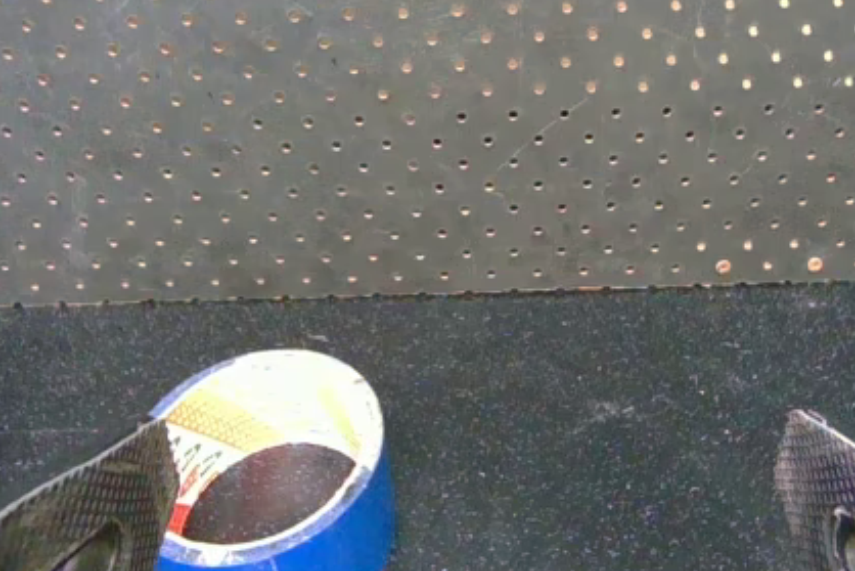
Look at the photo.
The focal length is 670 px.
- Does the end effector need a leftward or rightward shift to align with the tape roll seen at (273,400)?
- Left for the tape roll seen at (273,400).
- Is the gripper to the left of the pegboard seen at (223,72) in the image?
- no
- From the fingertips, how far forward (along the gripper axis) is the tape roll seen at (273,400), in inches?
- Still 5.5 inches.
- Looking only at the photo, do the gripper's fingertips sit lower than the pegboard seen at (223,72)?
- Yes.
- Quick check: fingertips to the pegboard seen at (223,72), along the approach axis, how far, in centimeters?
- 25.1 centimeters from the fingertips.
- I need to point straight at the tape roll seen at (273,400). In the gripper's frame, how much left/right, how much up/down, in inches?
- Go 3.5 inches left and 5.0 inches down.
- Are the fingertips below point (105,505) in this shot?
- No.
